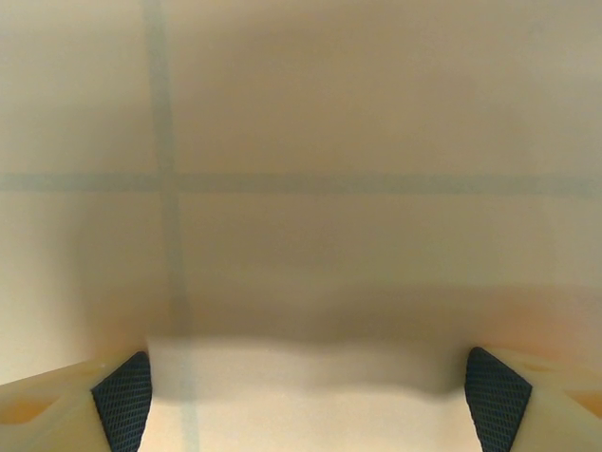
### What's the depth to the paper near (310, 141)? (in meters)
0.078 meters.

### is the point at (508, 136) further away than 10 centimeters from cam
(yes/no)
No.

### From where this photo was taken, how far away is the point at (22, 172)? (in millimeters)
81 millimeters.

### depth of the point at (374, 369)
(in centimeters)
9.1 centimeters.

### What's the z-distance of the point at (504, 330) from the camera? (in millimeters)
88 millimeters.

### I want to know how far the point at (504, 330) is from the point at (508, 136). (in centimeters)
4.5 centimeters.

